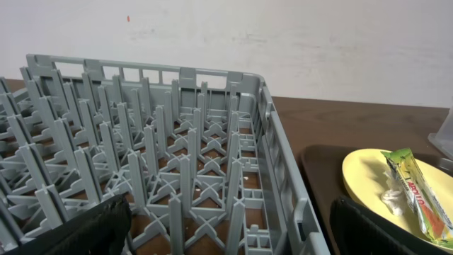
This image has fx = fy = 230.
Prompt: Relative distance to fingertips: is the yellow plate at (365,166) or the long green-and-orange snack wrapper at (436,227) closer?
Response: the long green-and-orange snack wrapper

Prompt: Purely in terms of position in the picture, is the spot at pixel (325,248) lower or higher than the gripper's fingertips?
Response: lower

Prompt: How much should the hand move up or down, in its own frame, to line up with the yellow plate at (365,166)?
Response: 15.1 cm down

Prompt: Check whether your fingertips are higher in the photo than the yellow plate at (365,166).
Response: no

